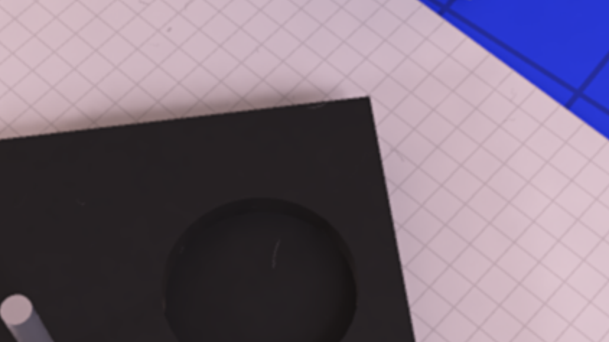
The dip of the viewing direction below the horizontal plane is 62°.
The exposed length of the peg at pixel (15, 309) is 4 centimetres.
